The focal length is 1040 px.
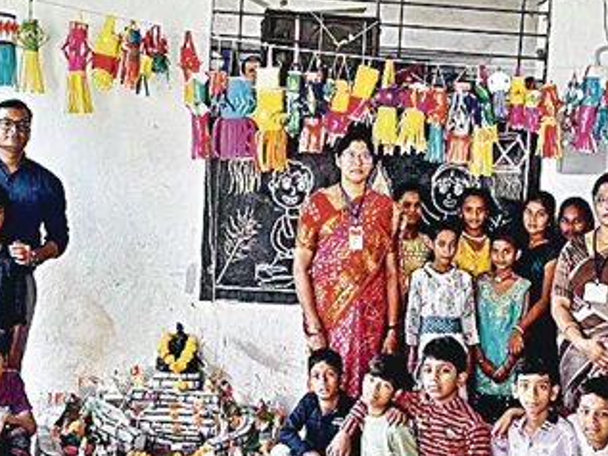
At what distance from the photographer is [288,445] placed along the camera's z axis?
408 cm

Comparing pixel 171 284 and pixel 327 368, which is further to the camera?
pixel 171 284

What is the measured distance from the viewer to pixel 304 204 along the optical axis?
462 centimetres

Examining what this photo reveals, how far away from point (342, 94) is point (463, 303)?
1060 mm

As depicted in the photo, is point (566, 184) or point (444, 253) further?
point (566, 184)

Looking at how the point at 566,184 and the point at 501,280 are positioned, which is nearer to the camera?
the point at 501,280

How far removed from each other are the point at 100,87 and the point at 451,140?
1.59 m

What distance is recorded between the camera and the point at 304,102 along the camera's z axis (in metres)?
4.57

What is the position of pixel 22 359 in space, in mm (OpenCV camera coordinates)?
(-1201, 560, 4372)

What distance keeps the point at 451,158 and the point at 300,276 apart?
920 mm

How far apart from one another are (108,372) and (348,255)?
1371 millimetres

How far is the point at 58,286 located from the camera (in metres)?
4.78

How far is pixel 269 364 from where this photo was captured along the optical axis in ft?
16.4

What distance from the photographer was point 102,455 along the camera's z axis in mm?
4043

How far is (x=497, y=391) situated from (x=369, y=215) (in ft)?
2.93

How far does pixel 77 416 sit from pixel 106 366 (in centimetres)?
54

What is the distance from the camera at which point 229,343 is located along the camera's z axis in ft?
16.3

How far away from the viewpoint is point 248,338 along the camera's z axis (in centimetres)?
497

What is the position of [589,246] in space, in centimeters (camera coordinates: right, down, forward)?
(112, 7, 411)

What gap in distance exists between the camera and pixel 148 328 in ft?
16.0

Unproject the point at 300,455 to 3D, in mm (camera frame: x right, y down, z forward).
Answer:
(-16, 895, 4073)
